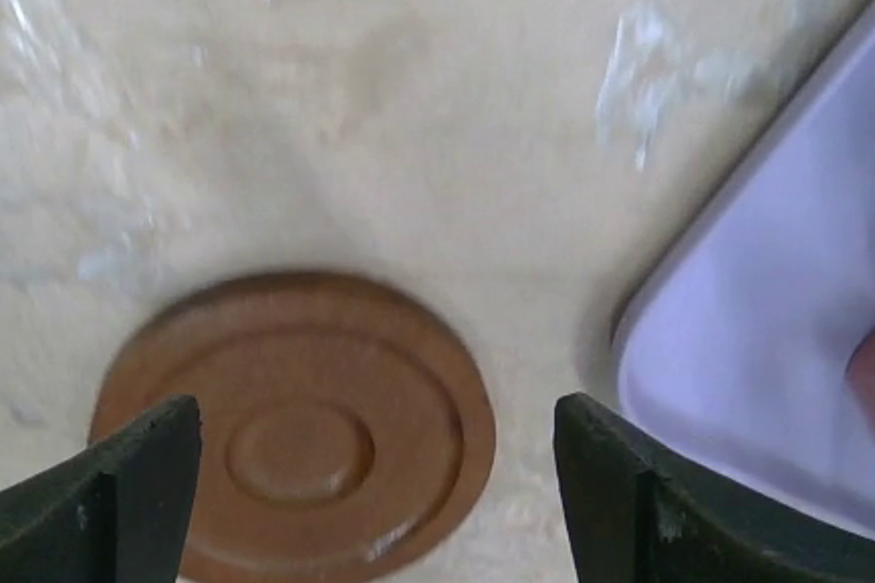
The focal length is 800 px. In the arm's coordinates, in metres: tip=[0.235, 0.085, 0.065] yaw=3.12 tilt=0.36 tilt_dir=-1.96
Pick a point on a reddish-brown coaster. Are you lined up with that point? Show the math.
Reddish-brown coaster: at (349, 422)
Spot straight below the gripper: (350, 281)
Gap right in the picture ≈ -0.001 m
Gap up in the picture ≈ -0.043 m
Picture right, in the arm's axes = (cos(yaw), sin(yaw)) = (cos(3.12), sin(3.12)) = (-1.000, 0.022)
Picture up, in the arm's axes = (-sin(yaw), cos(yaw)) = (-0.022, -1.000)
Move = gap right × picture right + gap up × picture up = -0.001 × (-1.000, 0.022) + (-0.043) × (-0.022, -1.000) = (0.002, 0.043) m
Goal = tip + move = (0.235, 0.085) + (0.002, 0.043) = (0.237, 0.128) m
Length of the move = √(0.002² + 0.043²) = 0.043 m
Lined up (within 0.02 m)? 0.043 ≥ 0.02, so no
